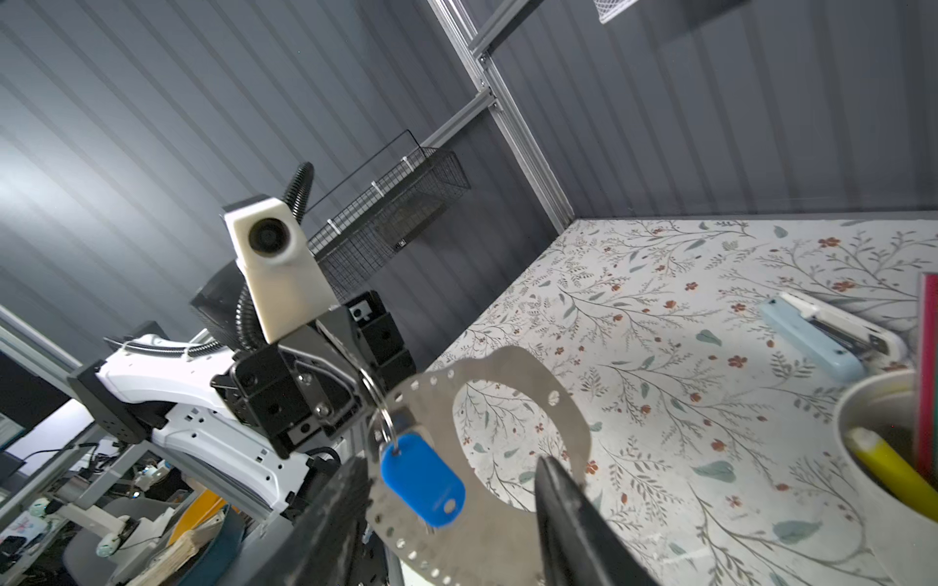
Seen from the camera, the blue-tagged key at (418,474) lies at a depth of 13.2 cm.
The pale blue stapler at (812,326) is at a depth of 32.5 cm.
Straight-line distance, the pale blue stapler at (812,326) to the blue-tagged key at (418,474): 41.9 cm.
